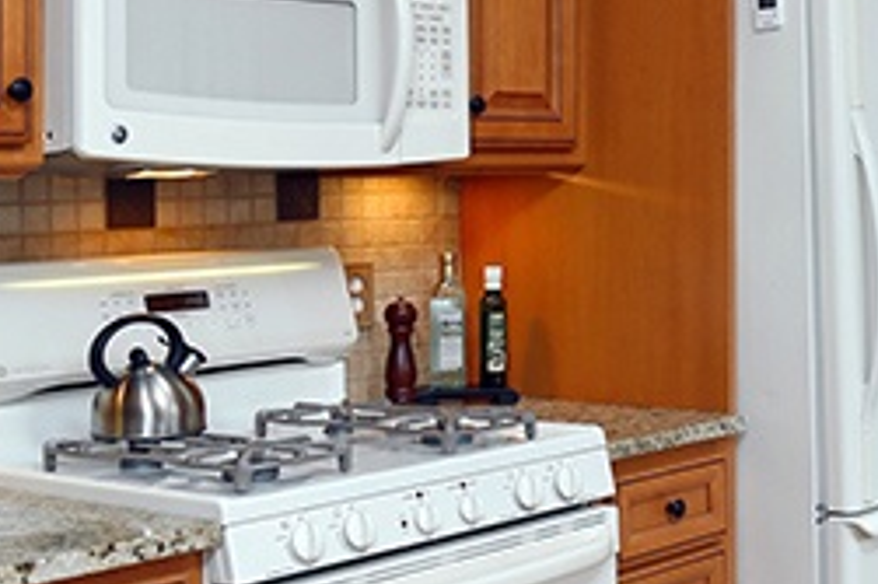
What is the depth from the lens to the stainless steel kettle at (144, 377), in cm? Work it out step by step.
Edges: (146, 311), (146, 442)
Real size parallel to the image plane: about 18.7 cm
Apparent size = 442 - 311 = 131 px
Focal length: about 1960 px
Distance from the camera = focal length * real size / apparent size = 1960 * 18.7 / 131 = 279.8 cm
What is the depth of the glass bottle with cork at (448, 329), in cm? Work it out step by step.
Edges: (448, 250), (447, 389)
Real size parallel to the image plane: about 25.5 cm
Apparent size = sqrt((448 - 447)^2 + (389 - 250)^2) = 139 px
Distance from the camera = focal length * real size / apparent size = 1960 * 25.5 / 139 = 359.6 cm
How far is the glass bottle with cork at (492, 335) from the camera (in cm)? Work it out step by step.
Edges: (494, 264), (493, 390)
Real size parallel to the image plane: about 23.1 cm
Apparent size = sqrt((494 - 493)^2 + (390 - 264)^2) = 126 px
Distance from the camera = focal length * real size / apparent size = 1960 * 23.1 / 126 = 359.3 cm
